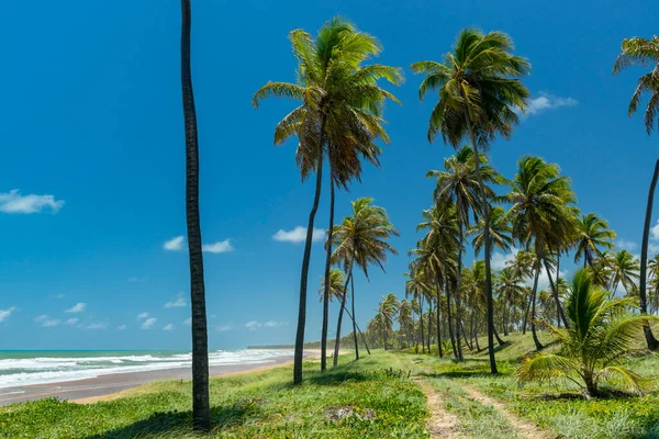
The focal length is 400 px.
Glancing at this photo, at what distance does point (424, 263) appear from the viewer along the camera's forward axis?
36969 millimetres

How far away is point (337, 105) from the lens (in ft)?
56.1

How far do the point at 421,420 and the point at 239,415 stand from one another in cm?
397

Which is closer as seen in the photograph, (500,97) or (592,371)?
(592,371)

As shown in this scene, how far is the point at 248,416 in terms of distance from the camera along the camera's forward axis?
876 centimetres

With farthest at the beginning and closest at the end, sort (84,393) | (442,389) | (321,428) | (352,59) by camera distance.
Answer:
(84,393) > (352,59) > (442,389) > (321,428)

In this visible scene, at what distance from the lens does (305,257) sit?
640 inches

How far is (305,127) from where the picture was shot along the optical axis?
56.5ft

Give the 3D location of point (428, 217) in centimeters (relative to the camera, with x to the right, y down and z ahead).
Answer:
(875, -15, 3531)

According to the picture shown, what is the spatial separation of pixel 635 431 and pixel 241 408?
7.81 meters

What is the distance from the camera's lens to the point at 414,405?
930 cm

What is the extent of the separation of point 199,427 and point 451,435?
4.95 metres

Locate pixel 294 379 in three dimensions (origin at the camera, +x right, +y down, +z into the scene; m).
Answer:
(-1.34, 6.21, 15.58)

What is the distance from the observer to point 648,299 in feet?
154

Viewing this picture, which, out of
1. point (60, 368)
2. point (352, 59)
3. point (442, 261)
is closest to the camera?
point (352, 59)

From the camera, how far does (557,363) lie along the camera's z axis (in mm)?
9133

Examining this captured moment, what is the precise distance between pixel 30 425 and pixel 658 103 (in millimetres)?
27098

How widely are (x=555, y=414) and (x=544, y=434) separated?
1.12 metres

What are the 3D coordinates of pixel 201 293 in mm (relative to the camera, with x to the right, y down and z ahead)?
(-2803, 1624, 8789)

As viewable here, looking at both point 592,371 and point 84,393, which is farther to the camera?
point 84,393

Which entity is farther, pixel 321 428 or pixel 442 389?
pixel 442 389

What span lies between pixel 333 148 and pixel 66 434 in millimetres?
14103

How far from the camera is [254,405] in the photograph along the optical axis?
1002cm
